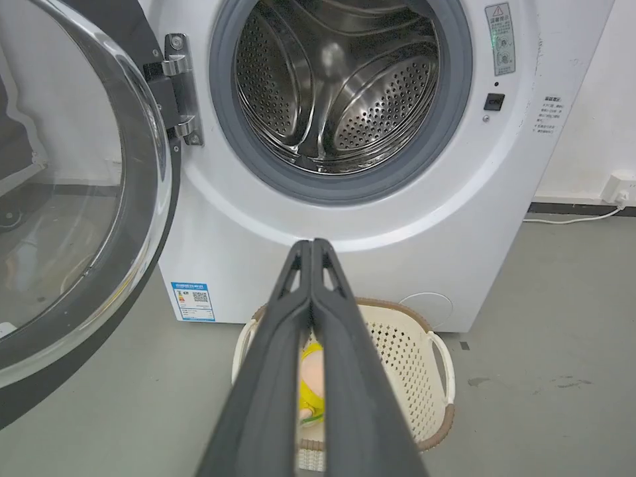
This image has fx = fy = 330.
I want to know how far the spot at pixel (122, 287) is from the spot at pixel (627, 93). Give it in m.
Approximately 1.286m.

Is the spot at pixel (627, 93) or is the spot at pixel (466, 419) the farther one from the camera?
The spot at pixel (627, 93).

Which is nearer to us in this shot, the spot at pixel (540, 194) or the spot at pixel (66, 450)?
The spot at pixel (66, 450).

